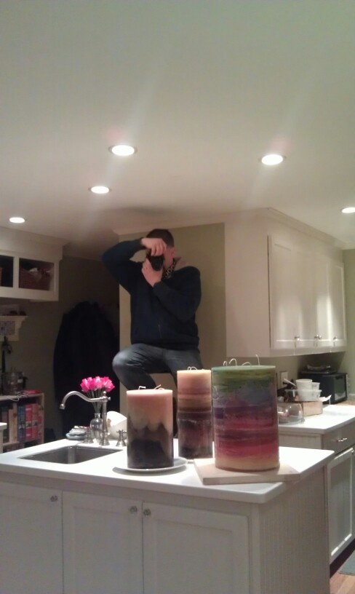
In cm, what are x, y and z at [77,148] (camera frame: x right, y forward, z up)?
(-45, 239, 66)

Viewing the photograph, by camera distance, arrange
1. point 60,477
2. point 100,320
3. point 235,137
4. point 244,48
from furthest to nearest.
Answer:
point 100,320 > point 235,137 > point 60,477 > point 244,48

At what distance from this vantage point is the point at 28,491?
78.4 inches

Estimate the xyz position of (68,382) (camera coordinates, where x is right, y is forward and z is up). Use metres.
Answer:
(-0.99, 4.85, -0.77)

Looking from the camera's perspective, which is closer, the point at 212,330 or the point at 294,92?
the point at 294,92

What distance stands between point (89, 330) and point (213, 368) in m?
3.34

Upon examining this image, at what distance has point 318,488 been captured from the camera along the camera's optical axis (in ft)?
6.66

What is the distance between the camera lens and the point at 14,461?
2.09 metres

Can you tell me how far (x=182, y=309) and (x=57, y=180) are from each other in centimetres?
104

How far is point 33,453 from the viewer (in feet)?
7.48

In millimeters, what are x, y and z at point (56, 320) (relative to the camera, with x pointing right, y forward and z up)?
(-1123, 4973, -219)

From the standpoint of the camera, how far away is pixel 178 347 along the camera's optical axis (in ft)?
11.1

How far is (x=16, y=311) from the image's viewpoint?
4500mm

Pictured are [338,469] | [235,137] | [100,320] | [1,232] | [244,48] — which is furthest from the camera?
[100,320]

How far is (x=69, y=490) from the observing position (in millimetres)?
1905

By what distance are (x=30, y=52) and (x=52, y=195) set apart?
1560 mm

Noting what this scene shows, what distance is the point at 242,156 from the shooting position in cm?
252

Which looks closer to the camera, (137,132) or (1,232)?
(137,132)

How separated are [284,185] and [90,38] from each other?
1710 mm

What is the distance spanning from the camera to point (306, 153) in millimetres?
2490

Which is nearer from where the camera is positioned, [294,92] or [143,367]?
[294,92]

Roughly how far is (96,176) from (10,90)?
0.97 metres

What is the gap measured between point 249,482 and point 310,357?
336cm
